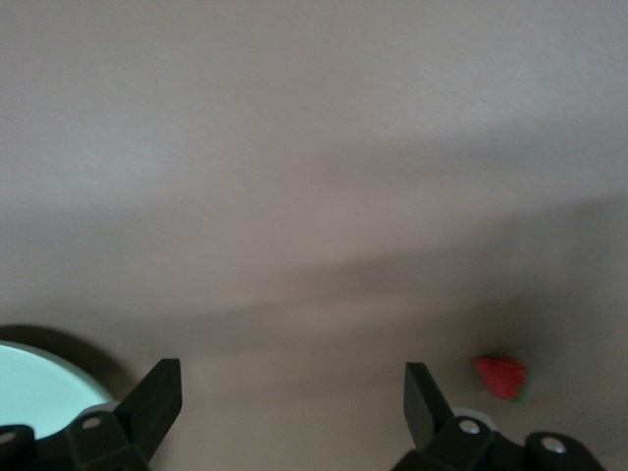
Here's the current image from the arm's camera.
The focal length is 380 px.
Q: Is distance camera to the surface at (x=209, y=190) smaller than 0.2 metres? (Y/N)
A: N.
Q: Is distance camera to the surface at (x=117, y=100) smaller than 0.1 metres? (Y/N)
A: N.
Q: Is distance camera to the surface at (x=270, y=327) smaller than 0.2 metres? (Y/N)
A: N.
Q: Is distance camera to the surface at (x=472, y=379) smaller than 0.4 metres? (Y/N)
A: Y.
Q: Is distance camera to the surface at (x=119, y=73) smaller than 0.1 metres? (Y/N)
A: N.
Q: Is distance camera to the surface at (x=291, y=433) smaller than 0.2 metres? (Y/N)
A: N.
